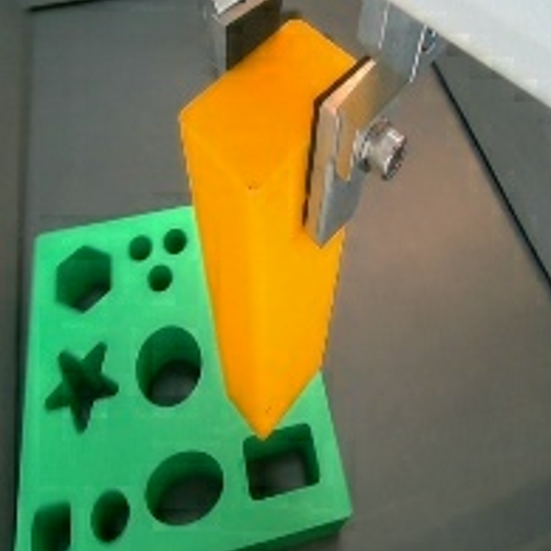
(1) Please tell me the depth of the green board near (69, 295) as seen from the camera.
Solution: 40.3 cm
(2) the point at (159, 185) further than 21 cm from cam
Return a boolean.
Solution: true
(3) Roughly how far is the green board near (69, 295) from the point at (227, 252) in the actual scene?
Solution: 31.7 cm
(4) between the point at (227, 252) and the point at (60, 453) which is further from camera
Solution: the point at (60, 453)
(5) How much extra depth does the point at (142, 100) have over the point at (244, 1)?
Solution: 41.6 cm
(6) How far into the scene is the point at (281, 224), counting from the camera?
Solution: 13.1 cm
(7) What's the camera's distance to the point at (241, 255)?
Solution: 13.3 cm
